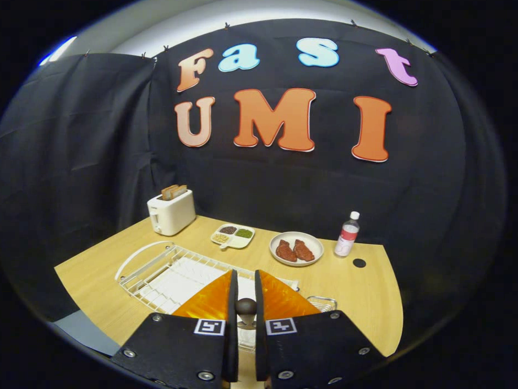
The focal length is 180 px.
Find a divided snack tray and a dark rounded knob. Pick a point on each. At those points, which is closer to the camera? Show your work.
Divided snack tray: at (233, 236), depth ≈ 67.2 cm
Dark rounded knob: at (245, 307), depth ≈ 8.9 cm
Depths: 8.9 < 67.2
Answer: dark rounded knob
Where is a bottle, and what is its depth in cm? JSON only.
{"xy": [347, 234], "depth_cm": 50.6}
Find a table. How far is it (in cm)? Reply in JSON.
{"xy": [360, 301], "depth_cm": 33.6}
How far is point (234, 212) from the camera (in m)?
0.901
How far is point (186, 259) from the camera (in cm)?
52.6
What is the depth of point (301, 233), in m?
0.653
